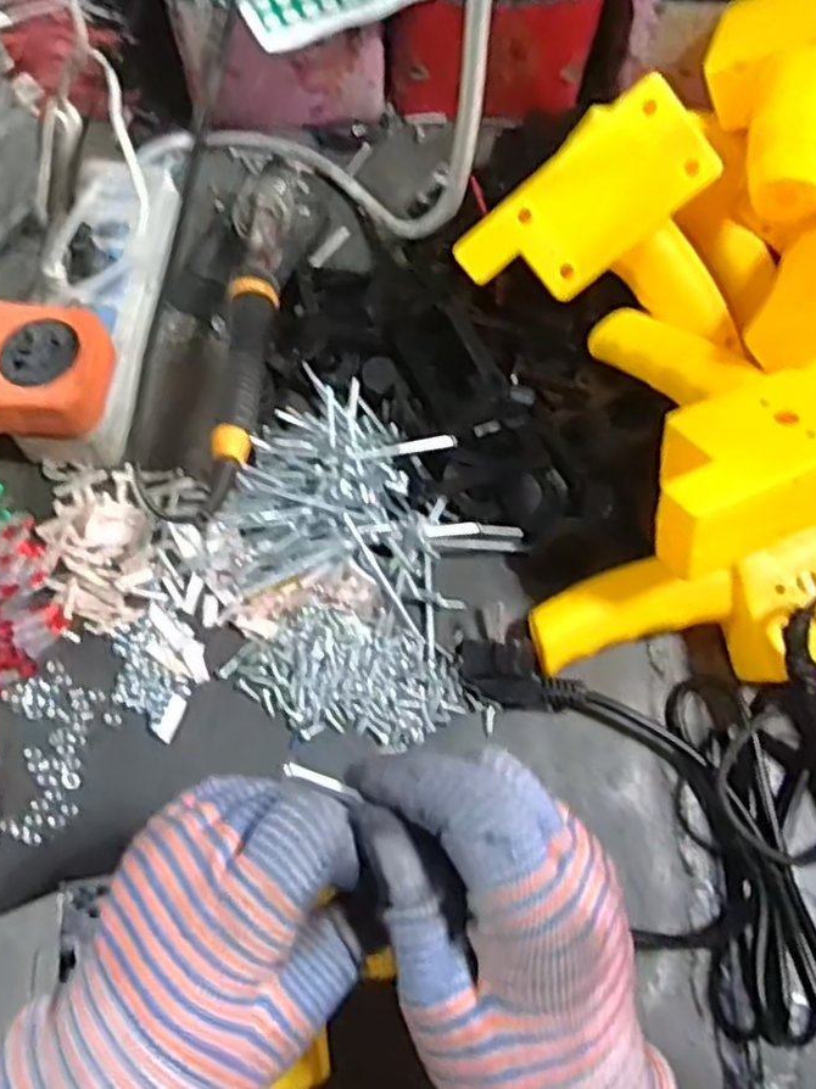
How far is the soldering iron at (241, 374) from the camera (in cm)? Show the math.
Edge pixels: (261, 190), (218, 510)
Real size across the line of sight: about 15.5 cm
Size in pixels = sqrt((261 - 218)^2 + (510 - 190)^2) = 323 px
Focal length: about 820 px
Depth = focal length * real size / size in pixels = 820 * 15.5 / 323 = 39.3 cm
